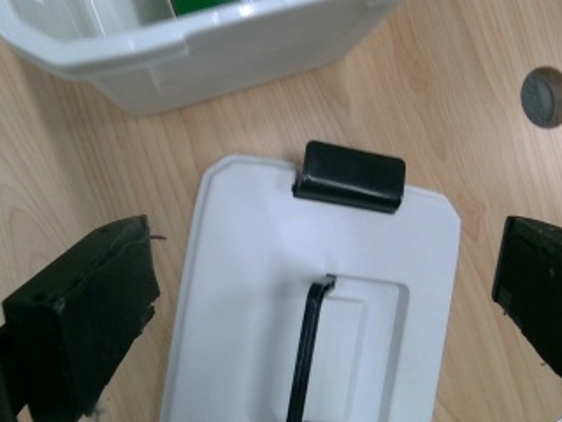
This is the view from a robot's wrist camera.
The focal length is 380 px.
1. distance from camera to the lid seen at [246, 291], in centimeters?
23 centimeters.
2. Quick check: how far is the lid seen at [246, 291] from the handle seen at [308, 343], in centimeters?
5 centimeters.
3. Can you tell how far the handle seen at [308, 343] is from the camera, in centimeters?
20 centimeters.
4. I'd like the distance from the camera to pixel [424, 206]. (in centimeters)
25 centimeters.
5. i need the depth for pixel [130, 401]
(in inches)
10 inches.
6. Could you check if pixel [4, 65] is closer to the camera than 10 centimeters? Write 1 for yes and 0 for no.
0
